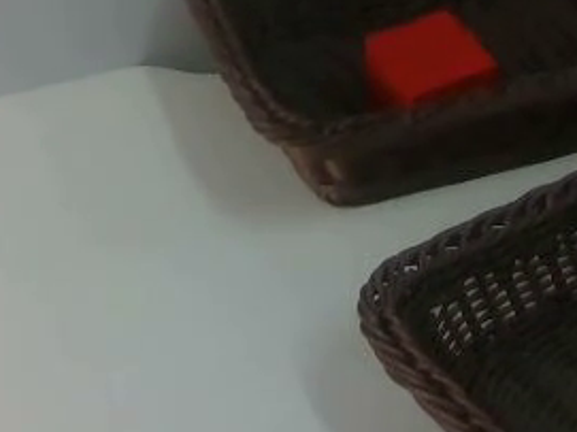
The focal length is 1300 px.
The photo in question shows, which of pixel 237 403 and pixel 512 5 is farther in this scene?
pixel 512 5

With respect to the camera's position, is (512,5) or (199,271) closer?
(199,271)

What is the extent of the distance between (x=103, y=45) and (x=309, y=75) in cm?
11.9

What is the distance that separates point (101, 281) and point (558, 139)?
23.7cm

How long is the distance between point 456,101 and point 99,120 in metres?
0.214

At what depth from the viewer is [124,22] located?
28.93 inches

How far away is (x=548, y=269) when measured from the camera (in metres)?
0.562

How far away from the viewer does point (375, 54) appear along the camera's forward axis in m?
0.646

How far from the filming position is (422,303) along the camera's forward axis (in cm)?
53.1

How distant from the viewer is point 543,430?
20.62 inches

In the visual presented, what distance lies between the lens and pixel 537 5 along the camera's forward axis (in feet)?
2.493

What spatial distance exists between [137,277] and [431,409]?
0.196m

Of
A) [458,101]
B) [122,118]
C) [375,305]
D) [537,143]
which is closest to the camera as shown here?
[375,305]

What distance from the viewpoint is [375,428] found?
54.6 cm

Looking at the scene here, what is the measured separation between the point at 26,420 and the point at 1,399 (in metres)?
0.017

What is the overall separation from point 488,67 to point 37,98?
0.259 metres

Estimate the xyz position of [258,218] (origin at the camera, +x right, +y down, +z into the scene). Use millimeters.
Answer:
(-15, 1, 651)

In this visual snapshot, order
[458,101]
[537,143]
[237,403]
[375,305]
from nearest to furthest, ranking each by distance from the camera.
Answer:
[375,305], [237,403], [458,101], [537,143]

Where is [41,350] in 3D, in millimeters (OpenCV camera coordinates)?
(-110, 60, 590)

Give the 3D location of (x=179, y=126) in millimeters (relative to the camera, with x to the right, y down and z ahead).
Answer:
(-59, -48, 713)

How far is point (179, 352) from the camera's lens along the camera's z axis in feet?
1.919

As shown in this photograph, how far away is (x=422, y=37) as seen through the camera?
65.0 centimetres

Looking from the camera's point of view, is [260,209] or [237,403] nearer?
[237,403]
